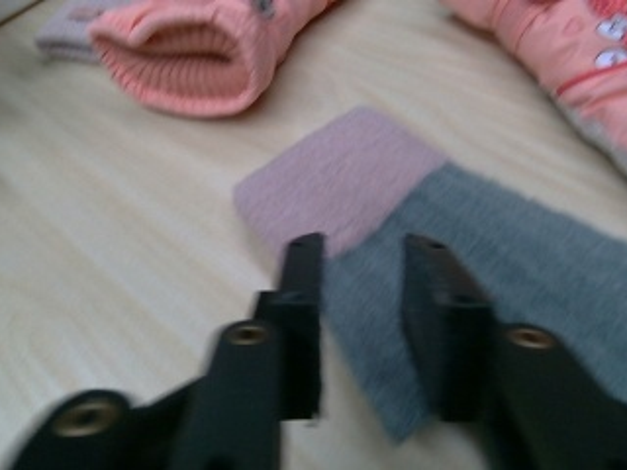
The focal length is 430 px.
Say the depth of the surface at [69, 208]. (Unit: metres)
0.210 metres
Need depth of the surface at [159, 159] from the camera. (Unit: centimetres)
21.8 centimetres
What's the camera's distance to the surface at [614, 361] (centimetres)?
11.4 centimetres
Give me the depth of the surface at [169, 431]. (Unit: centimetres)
6.4 centimetres
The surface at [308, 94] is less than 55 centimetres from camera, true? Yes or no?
yes
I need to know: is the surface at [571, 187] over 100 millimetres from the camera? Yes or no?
yes
